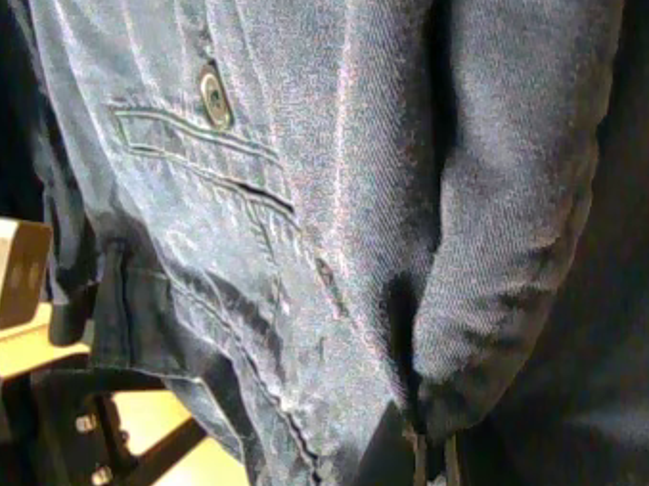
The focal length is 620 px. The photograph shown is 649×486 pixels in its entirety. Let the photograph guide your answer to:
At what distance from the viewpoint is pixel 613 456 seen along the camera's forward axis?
0.10m

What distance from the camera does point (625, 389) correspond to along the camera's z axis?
0.10 m

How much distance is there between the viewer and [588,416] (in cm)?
10.2

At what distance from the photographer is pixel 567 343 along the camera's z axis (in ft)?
0.33

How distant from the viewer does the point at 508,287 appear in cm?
8.3

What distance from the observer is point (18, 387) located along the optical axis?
24.8 cm

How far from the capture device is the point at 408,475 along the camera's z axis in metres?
0.07

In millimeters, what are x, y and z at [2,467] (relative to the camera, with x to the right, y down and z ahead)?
(-109, 77, 240)

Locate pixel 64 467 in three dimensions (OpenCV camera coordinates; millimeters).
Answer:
(-93, 82, 251)

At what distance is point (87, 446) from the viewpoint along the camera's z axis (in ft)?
0.85

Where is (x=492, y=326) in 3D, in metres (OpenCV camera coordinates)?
(0.024, 0.012, 0.085)

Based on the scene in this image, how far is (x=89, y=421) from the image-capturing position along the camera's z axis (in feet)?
0.85
